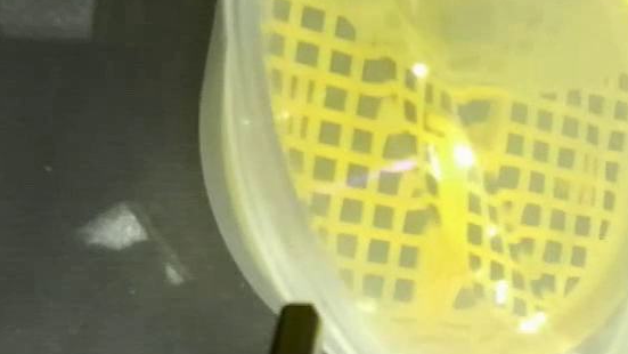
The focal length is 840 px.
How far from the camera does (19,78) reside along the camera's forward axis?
9.65 inches

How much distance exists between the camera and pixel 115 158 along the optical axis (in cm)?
25.3

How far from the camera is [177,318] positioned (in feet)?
0.83

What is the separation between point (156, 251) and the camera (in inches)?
10.01

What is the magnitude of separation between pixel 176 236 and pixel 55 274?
0.04 meters

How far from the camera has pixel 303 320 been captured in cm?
14.6

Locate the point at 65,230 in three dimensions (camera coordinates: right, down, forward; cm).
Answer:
(-7.0, 1.6, 24.6)

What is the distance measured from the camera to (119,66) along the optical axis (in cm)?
25.5

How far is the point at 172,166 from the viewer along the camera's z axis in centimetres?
25.9

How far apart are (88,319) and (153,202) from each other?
0.04 metres

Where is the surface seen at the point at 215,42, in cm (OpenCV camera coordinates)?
(-2.8, -3.8, 25.2)

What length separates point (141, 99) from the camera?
257 millimetres

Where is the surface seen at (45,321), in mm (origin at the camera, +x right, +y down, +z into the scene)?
(-75, 41, 241)

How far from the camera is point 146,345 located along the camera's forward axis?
0.823 feet

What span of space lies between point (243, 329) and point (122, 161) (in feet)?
0.20
